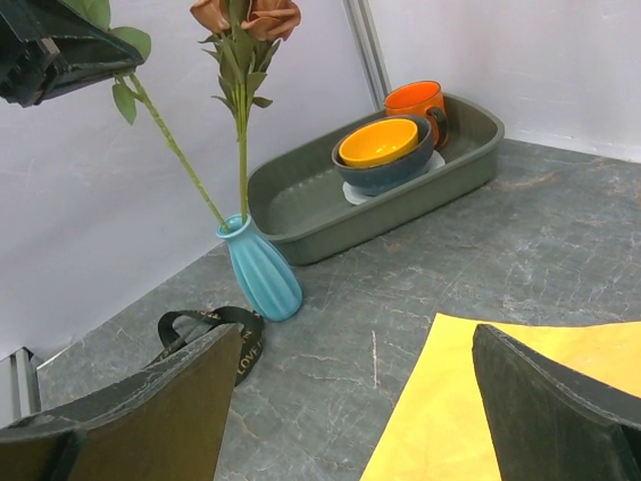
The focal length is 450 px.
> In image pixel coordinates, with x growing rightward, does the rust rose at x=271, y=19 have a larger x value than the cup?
no
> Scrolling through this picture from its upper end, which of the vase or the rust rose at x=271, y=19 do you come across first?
the rust rose
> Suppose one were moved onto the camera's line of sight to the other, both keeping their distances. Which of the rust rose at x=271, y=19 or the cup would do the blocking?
the rust rose
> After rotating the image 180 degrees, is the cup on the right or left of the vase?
left
